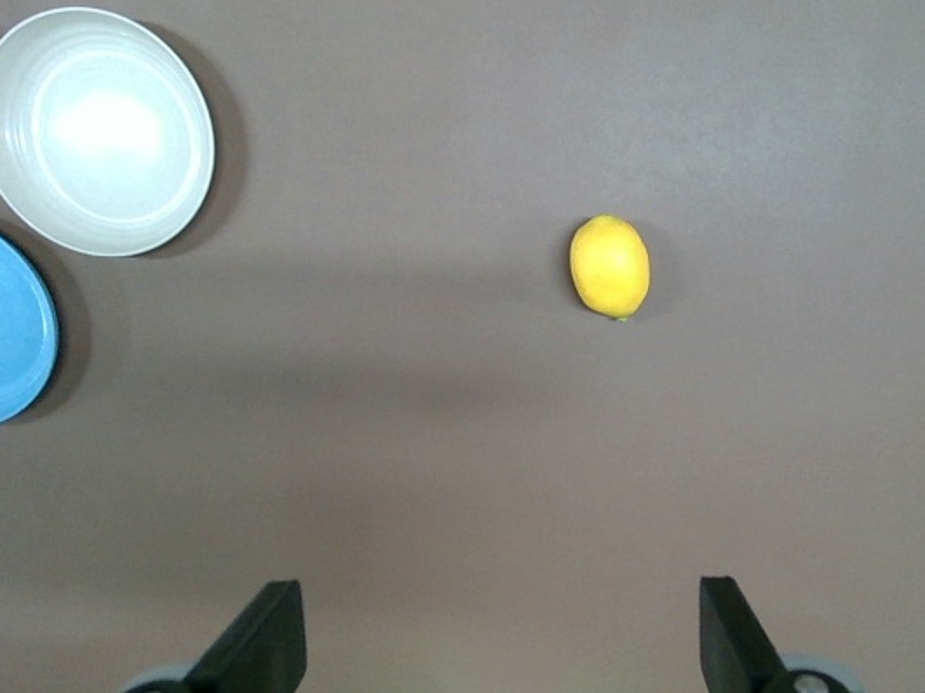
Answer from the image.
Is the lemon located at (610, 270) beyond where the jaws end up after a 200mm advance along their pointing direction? yes
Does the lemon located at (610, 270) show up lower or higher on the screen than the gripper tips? higher
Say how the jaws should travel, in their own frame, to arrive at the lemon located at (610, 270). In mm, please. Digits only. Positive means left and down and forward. (-64, -73, 381)
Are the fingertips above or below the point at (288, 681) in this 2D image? above
